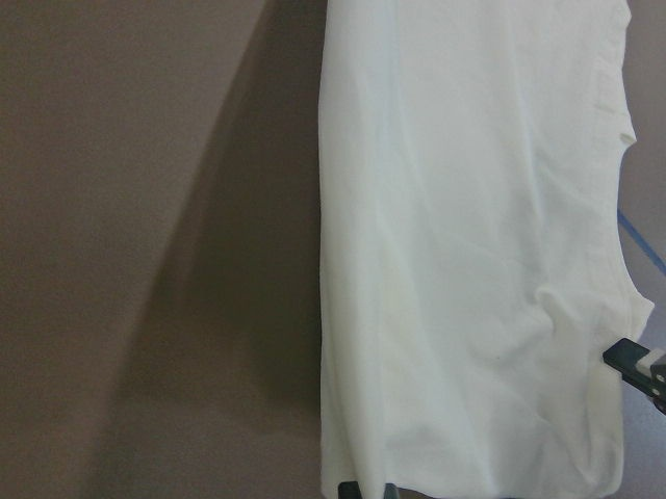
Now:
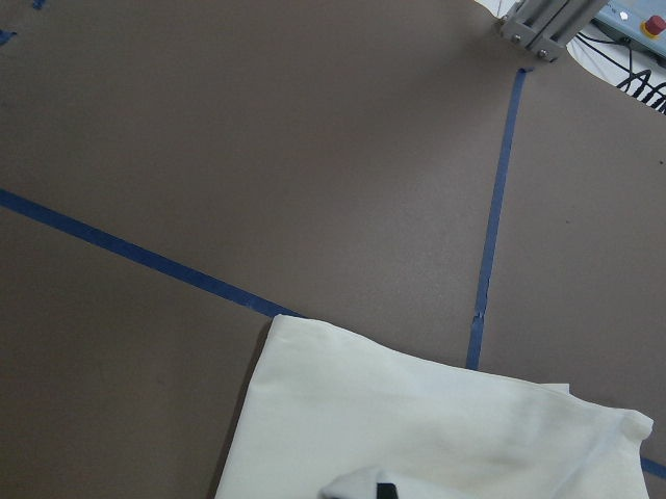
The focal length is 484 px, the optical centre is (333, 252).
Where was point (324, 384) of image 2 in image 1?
[407, 15]
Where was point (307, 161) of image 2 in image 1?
out of view
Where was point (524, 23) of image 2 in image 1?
out of view
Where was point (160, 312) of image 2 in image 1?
out of view
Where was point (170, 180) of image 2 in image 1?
out of view
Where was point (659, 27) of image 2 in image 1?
out of view
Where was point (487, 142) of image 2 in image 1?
out of view
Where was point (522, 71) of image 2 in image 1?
out of view
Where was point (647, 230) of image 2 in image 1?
[648, 29]
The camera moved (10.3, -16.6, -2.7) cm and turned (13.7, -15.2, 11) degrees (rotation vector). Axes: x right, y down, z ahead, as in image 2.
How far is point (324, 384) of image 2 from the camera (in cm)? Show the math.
In image 1: (407, 15)
Lens distortion: small
Without the rotation = (407, 15) rotated by (-13.7, 15.2, -11) degrees = (498, 114)
Shift in y = 114 - 384 = -270 px
Pixels from centre = 114 - 252 = -138 px
Depth = (focal length * move down - pixels from centre * move ahead) / shift = (484 * (-16.6) - (-138) * (-2.7)) / (-270) = (-8034.4 - 372.6) / (-270) = -8407 / (-270) = 31.1 cm
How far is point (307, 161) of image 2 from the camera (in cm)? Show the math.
In image 1: out of view, so can't triangulate
Estimated depth ~ 37.8 cm
